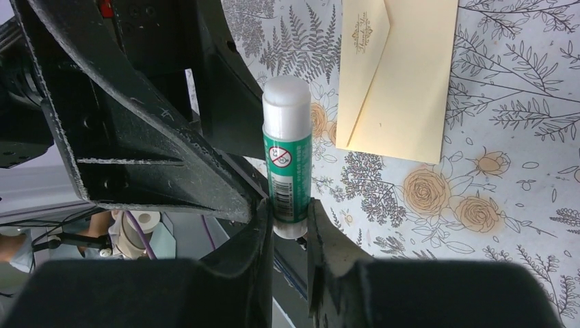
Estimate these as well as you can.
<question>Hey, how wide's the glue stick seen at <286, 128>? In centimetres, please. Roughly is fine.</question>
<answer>2</answer>
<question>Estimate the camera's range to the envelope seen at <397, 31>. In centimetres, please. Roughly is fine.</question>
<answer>25</answer>
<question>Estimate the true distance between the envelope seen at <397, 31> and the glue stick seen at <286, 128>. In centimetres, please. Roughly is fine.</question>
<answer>20</answer>
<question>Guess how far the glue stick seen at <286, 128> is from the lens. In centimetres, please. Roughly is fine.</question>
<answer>10</answer>
